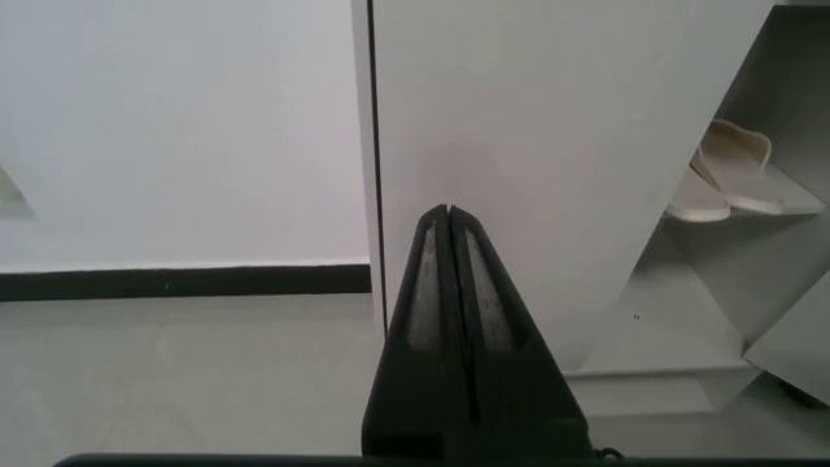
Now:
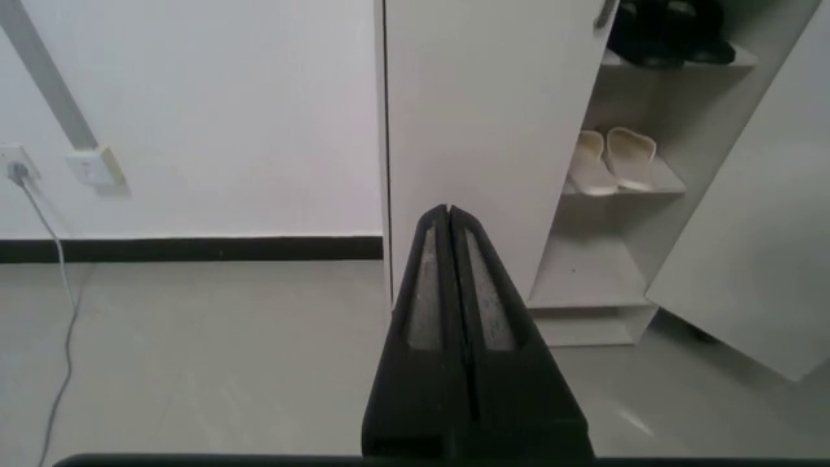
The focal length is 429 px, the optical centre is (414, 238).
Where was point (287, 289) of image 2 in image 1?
[249, 337]
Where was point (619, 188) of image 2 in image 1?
[731, 210]
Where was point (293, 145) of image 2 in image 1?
[249, 148]
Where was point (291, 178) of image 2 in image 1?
[249, 192]
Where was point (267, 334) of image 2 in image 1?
[219, 402]
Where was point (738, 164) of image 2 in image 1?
out of view
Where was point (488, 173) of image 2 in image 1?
[542, 192]
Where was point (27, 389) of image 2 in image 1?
out of view
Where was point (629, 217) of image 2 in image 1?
[709, 242]
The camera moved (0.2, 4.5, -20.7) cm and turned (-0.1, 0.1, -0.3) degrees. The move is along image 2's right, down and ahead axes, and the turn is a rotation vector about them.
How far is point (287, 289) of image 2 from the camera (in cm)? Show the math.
In image 1: (249, 337)
Lens distortion: small
With the camera's turn undone = (249, 337) rotated by (0.1, -0.1, 0.3) degrees = (248, 335)
Disparity in y = 335 - 289 = 46 px
Pixels from centre = 335 - 238 = 97 px
Depth = (focal length * move down - pixels from centre * move ahead) / disparity = (429 * 4.5 - 97 * (-20.7)) / 46 = (1930.5 - (-2007.9)) / 46 = 3938.4 / 46 = 85.6 cm
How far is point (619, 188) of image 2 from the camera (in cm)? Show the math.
In image 1: (731, 210)
Lens distortion: small
With the camera's turn undone = (731, 210) rotated by (0.1, -0.1, 0.3) degrees = (730, 211)
Disparity in x = 730 - 619 = 111 px
Pixels from centre = 730 - 414 = 316 px
Depth = (focal length * move right - pixels from centre * move ahead) / disparity = (429 * 0.2 - 316 * (-20.7)) / 111 = (85.8 - (-6541.2)) / 111 = 6627 / 111 = 59.7 cm
